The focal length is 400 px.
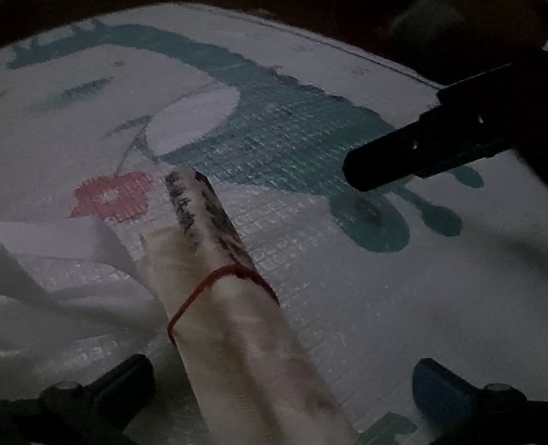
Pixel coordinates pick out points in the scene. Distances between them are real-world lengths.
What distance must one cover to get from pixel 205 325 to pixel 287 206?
117 millimetres

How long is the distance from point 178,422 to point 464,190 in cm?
22.8

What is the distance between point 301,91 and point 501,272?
249mm

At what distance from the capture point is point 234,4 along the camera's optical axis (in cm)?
79.2

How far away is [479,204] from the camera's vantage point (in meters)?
0.24

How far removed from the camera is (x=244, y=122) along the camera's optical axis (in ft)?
1.03

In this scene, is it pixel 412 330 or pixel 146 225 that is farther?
pixel 146 225

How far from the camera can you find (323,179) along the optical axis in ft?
0.84

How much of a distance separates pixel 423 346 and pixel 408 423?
38 millimetres

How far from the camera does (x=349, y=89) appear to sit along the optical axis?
0.38 metres

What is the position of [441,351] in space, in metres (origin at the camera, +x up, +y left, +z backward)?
(-0.055, -0.073, -0.159)

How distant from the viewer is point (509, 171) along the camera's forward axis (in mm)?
283

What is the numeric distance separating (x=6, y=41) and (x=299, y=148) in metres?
0.84

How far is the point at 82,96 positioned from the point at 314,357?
1.190 feet

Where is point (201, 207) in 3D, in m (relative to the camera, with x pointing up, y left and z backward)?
(0.007, 0.030, -0.166)

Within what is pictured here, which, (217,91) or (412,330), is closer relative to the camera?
(412,330)

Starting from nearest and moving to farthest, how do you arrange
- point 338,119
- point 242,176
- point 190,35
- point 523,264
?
point 523,264 < point 242,176 < point 338,119 < point 190,35

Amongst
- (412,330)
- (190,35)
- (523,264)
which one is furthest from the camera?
(190,35)

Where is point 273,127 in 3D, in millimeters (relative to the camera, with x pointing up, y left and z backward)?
(75, 1, -309)

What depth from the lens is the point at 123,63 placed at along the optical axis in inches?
17.80

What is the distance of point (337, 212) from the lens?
22.9cm

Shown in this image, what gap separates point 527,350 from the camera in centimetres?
15.8

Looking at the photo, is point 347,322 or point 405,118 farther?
point 405,118
